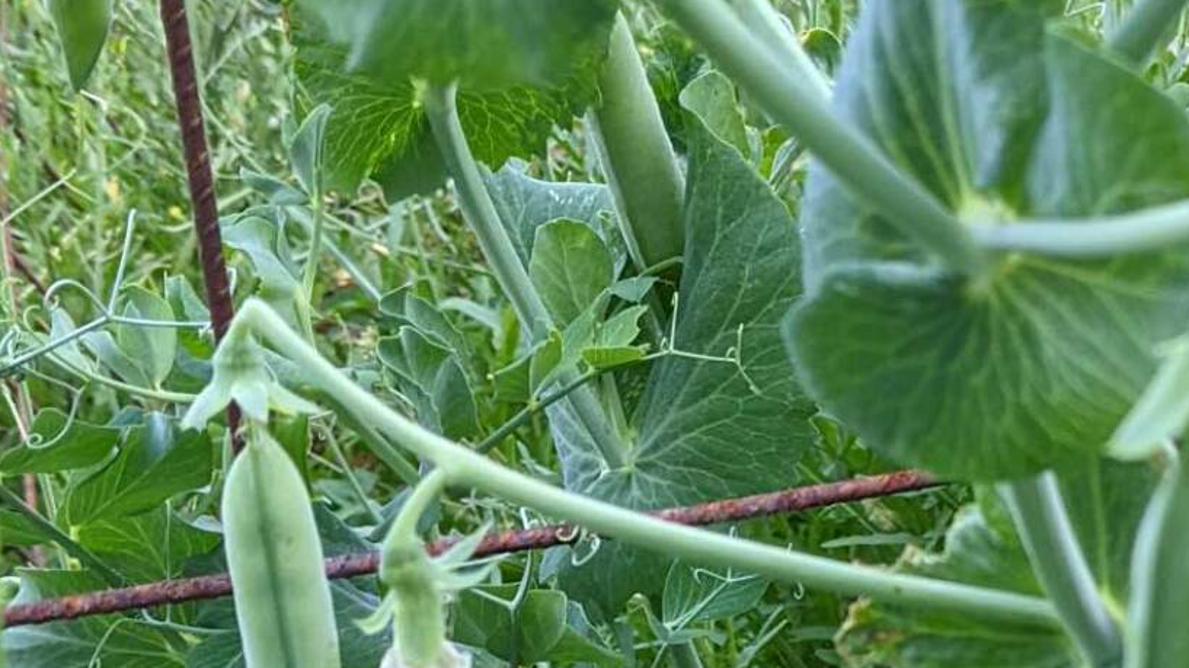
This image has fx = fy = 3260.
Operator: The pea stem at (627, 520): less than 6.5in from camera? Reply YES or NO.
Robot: NO
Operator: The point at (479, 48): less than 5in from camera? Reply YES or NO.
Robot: NO
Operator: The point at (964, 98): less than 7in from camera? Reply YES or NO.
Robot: NO
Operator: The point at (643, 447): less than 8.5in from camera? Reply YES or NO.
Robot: NO
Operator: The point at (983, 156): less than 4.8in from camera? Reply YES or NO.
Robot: NO
